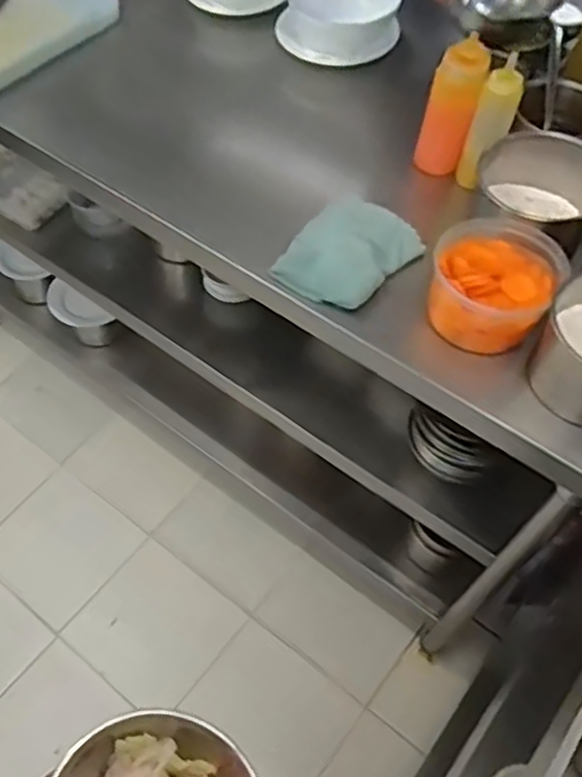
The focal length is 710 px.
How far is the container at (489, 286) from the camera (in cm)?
84.2
